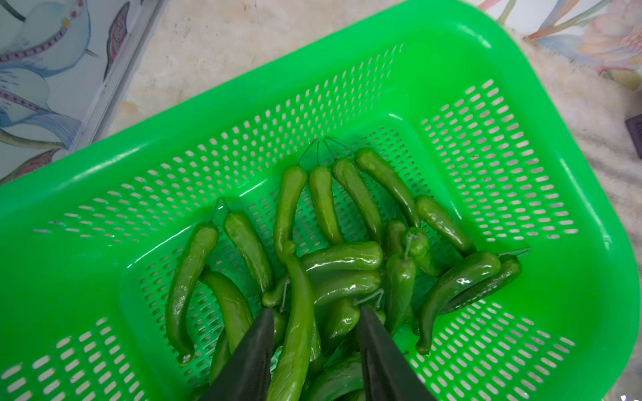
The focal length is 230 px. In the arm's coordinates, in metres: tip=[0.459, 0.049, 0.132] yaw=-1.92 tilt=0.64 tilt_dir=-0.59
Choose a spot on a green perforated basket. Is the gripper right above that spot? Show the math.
Green perforated basket: pixel (451, 69)
Spot straight below the gripper: (303, 288)
Offset right in the image ≈ 0.116 m
Offset up in the image ≈ 0.154 m
Image right, in the arm's axes = (cos(yaw), sin(yaw)) = (cos(-1.92), sin(-1.92)) = (-0.342, -0.940)
Image up, in the arm's axes = (-sin(yaw), cos(yaw)) = (0.940, -0.342)
Move = offset right · image right + offset up · image up = 0.116 · (-0.342, -0.940) + 0.154 · (0.940, -0.342) = (0.105, -0.162) m
Goal = tip + move = (0.459, 0.049) + (0.105, -0.162) = (0.564, -0.113) m
Length of the move = √(0.105² + (-0.162)²) = 0.193 m
Lined up (within 0.02 m)? 0.193 ≥ 0.02, so no
